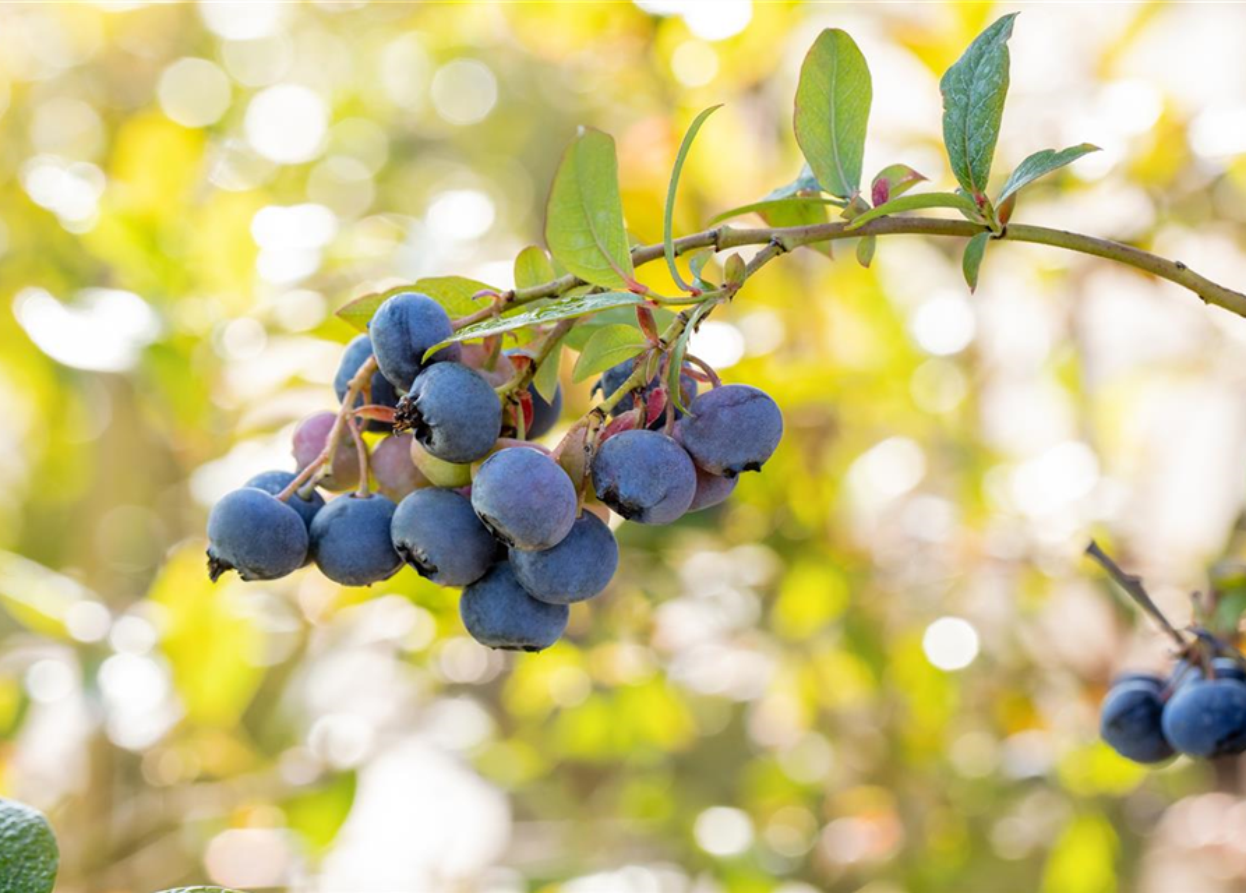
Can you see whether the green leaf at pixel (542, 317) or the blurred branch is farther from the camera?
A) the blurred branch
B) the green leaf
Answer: A
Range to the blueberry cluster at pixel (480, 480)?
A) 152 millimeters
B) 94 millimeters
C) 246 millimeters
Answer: C
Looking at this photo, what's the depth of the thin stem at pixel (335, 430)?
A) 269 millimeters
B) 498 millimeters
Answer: A
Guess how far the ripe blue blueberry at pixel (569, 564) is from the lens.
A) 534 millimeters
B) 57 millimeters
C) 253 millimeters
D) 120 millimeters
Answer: C
